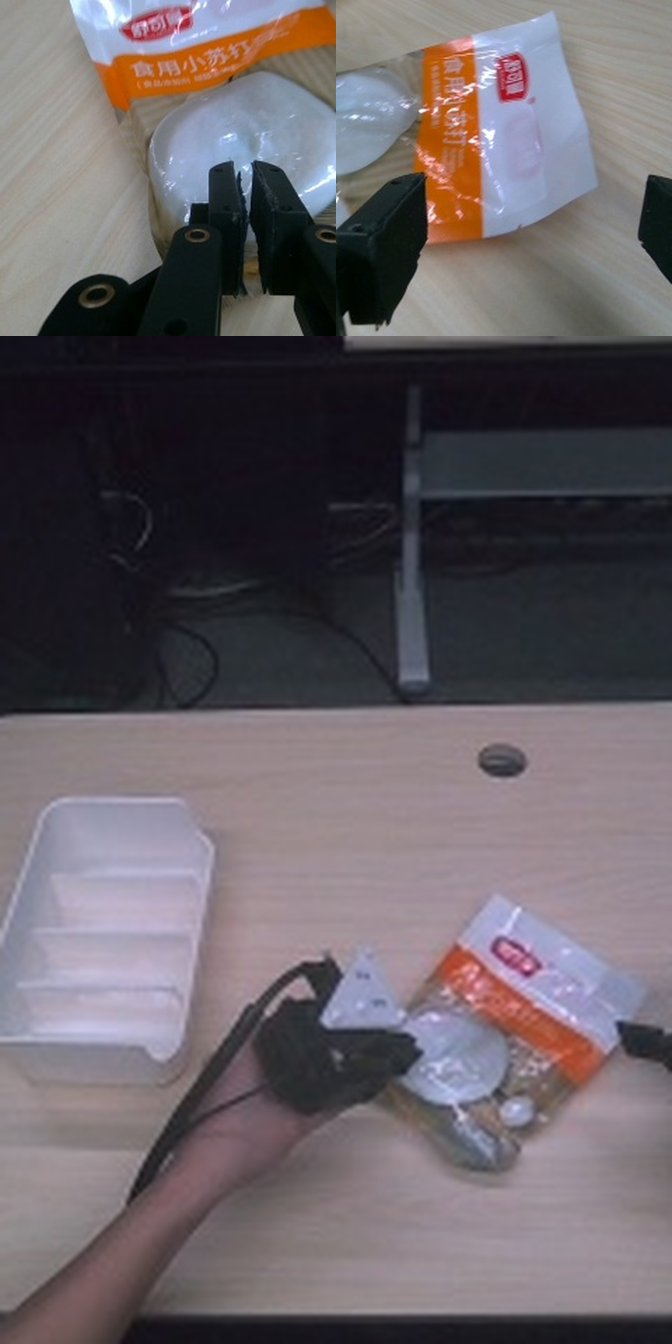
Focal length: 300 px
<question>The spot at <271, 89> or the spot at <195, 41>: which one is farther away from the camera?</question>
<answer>spot at <195, 41></answer>
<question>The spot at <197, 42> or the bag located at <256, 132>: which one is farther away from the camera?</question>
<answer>spot at <197, 42></answer>
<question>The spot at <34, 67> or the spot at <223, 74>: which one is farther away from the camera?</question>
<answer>spot at <34, 67></answer>
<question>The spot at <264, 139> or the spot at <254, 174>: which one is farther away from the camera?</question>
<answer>spot at <264, 139></answer>
